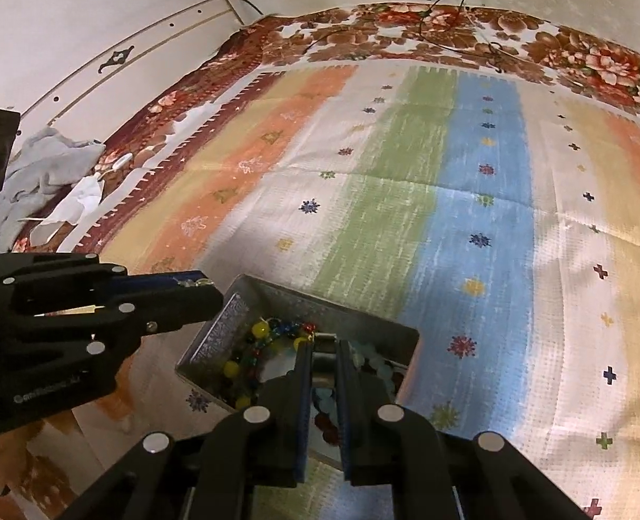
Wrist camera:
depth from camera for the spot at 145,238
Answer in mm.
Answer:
392
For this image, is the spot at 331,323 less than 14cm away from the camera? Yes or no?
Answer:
no
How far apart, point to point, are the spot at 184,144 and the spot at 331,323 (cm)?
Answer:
51.0
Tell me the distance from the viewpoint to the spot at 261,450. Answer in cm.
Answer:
6.7
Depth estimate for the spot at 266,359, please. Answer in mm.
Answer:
258
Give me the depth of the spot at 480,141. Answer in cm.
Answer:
38.5
